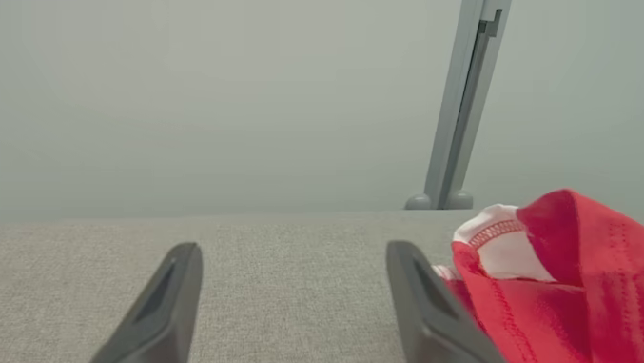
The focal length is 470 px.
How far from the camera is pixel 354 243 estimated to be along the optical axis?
34.2 centimetres

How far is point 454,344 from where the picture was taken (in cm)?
7.5

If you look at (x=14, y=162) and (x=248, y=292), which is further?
(x=14, y=162)

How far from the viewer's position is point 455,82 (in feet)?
2.18

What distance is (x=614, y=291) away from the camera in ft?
0.57

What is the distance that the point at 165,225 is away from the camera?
0.36 m

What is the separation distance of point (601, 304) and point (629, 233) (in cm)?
3.0

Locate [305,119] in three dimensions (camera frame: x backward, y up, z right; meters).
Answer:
(-0.646, 0.083, -0.022)

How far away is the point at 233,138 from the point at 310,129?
10.6cm

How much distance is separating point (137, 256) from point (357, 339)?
0.16 metres

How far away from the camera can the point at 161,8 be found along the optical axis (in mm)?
557

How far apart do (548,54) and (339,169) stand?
33.0cm

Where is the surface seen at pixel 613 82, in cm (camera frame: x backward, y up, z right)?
(-70.1, 14.4, 42.5)

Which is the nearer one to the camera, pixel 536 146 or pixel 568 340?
pixel 568 340

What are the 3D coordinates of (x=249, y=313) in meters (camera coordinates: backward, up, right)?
(-0.258, -0.075, -0.041)

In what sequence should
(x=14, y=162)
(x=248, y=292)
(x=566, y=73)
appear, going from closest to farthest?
(x=248, y=292), (x=14, y=162), (x=566, y=73)

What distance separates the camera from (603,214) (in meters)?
0.18

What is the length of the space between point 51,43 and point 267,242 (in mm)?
409

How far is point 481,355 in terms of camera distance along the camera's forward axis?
2.85 inches

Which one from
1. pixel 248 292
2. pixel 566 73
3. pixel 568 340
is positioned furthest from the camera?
pixel 566 73

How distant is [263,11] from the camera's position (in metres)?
0.58

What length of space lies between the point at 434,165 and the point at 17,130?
0.58 meters

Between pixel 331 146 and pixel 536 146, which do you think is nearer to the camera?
pixel 331 146
